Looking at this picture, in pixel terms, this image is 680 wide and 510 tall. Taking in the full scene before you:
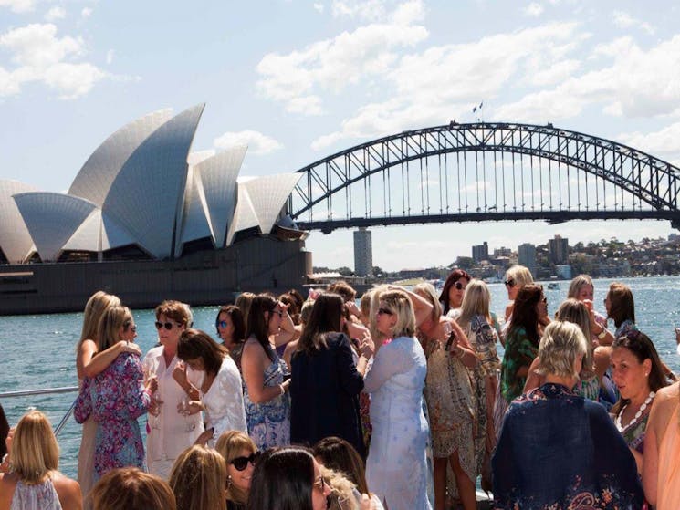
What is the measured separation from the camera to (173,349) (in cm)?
518

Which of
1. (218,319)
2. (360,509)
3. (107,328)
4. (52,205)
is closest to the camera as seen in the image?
(360,509)

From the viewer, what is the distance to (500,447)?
11.1ft

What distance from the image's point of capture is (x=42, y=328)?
1694 inches

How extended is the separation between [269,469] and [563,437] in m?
1.25

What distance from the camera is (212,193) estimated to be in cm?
5872

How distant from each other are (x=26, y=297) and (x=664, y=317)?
3729cm

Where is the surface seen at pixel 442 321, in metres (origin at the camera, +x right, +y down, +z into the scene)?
(0.55, 0.36, 5.26)

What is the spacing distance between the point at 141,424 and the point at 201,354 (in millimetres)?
7651

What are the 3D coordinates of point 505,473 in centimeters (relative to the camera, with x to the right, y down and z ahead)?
(57, 76, 340)

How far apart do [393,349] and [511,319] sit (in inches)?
26.3

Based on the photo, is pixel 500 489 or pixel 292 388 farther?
pixel 292 388

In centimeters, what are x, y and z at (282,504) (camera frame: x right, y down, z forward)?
(-15, 64, 249)

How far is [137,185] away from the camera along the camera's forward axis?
55.9 m

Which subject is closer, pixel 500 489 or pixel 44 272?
pixel 500 489

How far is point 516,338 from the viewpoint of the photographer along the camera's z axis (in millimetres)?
4754

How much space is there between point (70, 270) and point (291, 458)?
196 ft

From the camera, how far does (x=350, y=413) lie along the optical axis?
475 cm

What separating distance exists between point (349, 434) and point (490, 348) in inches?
51.2

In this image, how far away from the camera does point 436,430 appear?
17.8 ft

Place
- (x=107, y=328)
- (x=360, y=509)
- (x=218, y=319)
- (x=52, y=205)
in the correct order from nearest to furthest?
(x=360, y=509) < (x=107, y=328) < (x=218, y=319) < (x=52, y=205)

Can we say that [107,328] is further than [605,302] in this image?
No

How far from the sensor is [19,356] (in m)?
27.7
